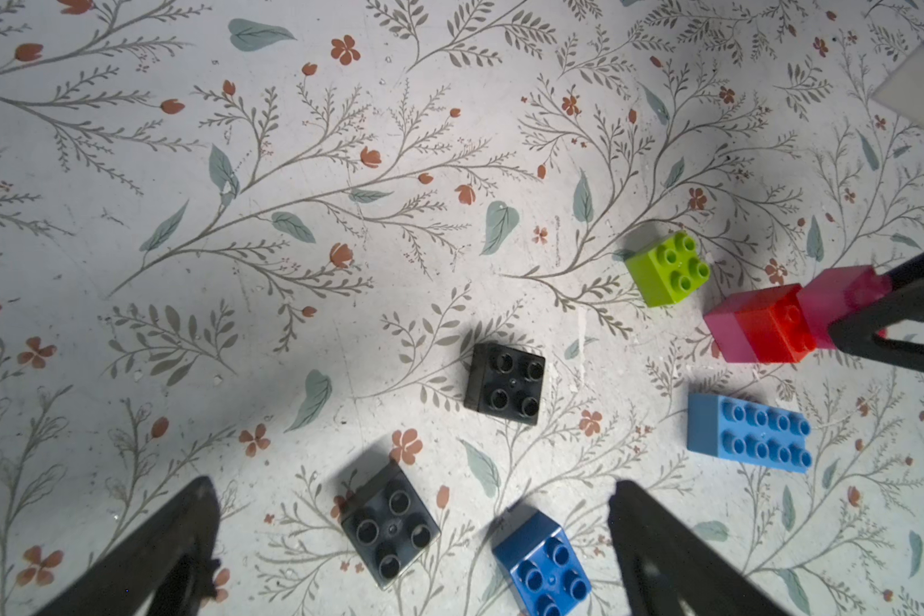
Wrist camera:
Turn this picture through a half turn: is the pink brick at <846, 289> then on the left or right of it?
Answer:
left
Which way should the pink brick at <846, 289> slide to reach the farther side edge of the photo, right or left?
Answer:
left
